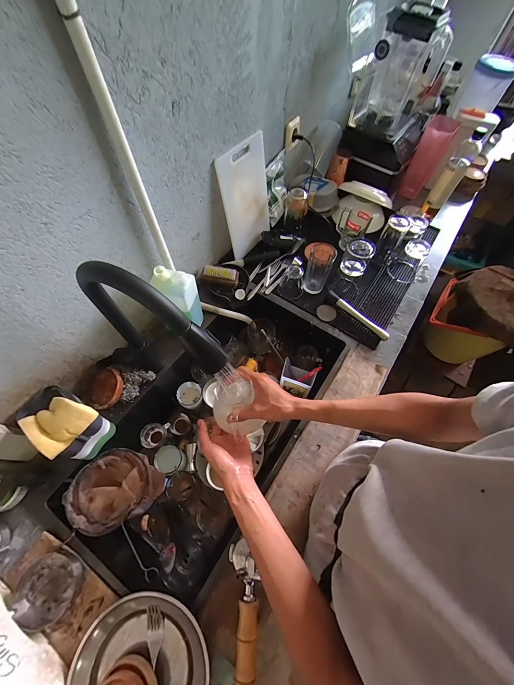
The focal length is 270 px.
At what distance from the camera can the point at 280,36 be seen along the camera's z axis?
62.6 centimetres

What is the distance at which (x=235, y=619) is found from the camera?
0.469 meters

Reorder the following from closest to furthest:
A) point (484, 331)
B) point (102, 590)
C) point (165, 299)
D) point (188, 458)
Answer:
point (165, 299), point (102, 590), point (188, 458), point (484, 331)

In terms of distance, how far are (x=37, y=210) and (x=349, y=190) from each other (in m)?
0.921

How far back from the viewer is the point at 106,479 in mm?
582

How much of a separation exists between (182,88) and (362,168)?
2.670ft

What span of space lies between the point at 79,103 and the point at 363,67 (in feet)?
3.061

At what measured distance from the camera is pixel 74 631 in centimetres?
46.8

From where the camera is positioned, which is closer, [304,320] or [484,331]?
[304,320]

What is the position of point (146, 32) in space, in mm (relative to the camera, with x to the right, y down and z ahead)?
(-160, -450, 392)

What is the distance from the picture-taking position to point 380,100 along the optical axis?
0.924m

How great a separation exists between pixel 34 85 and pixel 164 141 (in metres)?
0.217

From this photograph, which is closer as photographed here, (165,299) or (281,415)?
(165,299)

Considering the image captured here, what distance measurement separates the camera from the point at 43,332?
501mm

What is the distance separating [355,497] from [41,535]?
582mm

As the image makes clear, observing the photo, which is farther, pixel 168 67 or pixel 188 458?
pixel 188 458

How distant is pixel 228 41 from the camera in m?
0.513

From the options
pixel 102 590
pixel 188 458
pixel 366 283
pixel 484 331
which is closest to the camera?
pixel 102 590

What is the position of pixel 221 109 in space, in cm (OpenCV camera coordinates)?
(-7.7, -50.7, 58.7)

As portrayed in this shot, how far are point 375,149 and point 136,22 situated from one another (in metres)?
0.917

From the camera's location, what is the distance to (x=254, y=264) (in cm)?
88.5

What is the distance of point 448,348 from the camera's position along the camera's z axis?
4.455ft

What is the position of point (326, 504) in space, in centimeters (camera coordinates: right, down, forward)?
(12.4, 28.8, 48.0)
